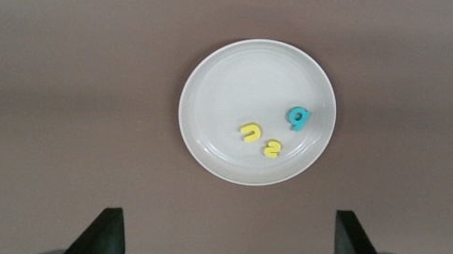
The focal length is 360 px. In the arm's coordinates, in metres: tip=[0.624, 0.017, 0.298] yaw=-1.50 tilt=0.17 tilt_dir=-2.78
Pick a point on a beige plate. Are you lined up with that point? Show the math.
Beige plate: pixel (236, 82)
Going straight down, the gripper lands at: (232, 69)
Offset right in the picture ≈ 0.004 m
Offset up in the picture ≈ -0.018 m
Picture right, in the arm's axes = (cos(yaw), sin(yaw)) = (cos(-1.50), sin(-1.50)) = (0.071, -0.997)
Picture up, in the arm's axes = (-sin(yaw), cos(yaw)) = (0.997, 0.071)
Move = offset right · picture right + offset up · picture up = 0.004 · (0.071, -0.997) + (-0.018) · (0.997, 0.071) = (-0.018, -0.005) m
Target = tip + move = (0.624, 0.017) + (-0.018, -0.005) = (0.606, 0.012) m
Distance to move = √((-0.018)² + (-0.005)²) = 0.019 m
Lined up (within 0.02 m)? 0.019 < 0.02, so yes
